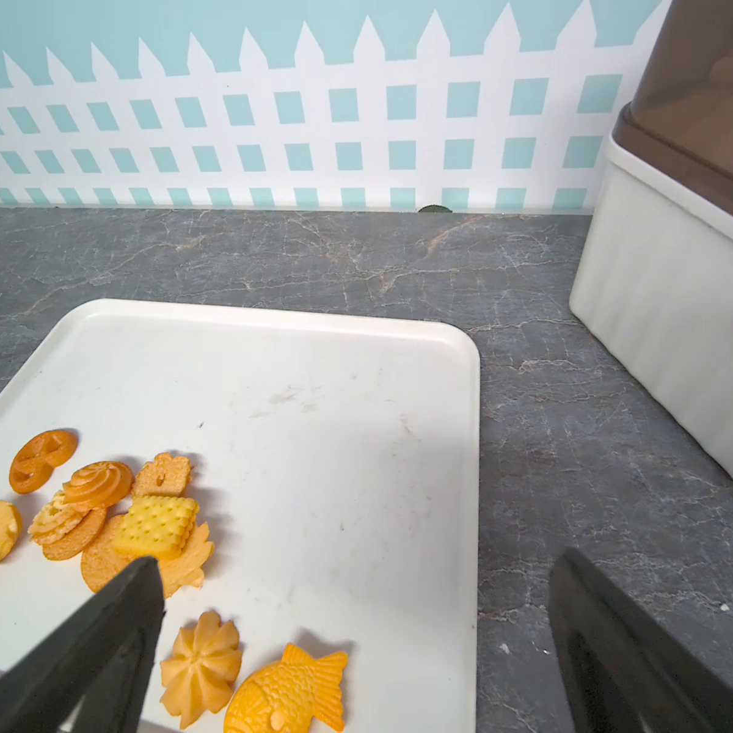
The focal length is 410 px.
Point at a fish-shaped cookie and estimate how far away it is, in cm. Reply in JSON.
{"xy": [288, 693], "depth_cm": 19.6}
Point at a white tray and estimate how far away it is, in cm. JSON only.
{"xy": [320, 413], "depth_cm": 30.8}
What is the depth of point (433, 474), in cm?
26.8
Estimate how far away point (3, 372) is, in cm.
37.9
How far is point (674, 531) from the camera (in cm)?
23.5
